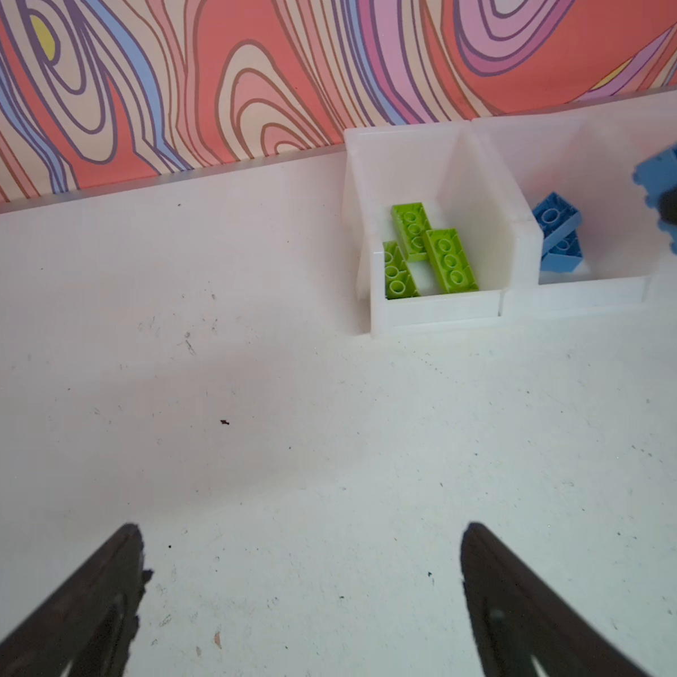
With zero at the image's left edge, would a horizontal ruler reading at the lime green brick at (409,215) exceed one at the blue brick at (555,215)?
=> No
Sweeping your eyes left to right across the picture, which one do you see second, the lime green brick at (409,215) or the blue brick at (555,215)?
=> The blue brick
